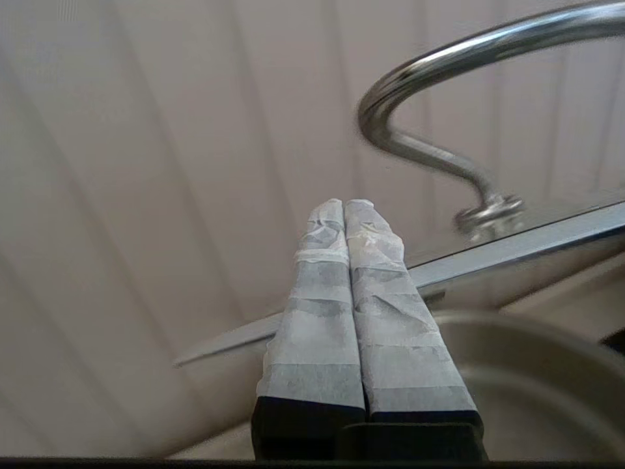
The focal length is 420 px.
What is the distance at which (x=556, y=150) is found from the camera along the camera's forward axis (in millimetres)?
463

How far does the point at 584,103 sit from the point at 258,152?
0.349 meters

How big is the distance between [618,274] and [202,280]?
0.528m

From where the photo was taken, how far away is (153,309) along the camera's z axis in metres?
0.384

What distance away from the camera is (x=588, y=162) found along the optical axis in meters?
0.488

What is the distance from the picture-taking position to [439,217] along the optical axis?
0.454m

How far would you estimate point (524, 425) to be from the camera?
1.371 ft

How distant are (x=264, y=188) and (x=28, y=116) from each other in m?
0.175

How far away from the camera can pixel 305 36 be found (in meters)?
0.315

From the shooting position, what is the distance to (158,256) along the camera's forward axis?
360mm

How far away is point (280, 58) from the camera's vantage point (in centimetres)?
31.7

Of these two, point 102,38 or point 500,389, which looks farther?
point 500,389

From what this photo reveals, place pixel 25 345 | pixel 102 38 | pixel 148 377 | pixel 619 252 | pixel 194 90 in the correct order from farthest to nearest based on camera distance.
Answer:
pixel 619 252, pixel 148 377, pixel 25 345, pixel 194 90, pixel 102 38

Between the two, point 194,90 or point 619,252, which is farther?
point 619,252

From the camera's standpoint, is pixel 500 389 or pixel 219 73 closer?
pixel 219 73

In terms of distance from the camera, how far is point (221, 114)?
32.1cm

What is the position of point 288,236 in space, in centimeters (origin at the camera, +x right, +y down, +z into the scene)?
(-2.3, 0.1, 39.7)

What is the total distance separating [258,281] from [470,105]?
259 mm

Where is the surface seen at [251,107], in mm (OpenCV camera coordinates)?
(-46, -97, 326)

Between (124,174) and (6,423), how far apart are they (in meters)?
0.272

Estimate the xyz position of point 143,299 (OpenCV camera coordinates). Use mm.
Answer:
(-150, 57, 375)

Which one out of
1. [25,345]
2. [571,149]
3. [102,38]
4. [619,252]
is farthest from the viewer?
[619,252]

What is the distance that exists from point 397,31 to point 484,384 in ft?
1.163
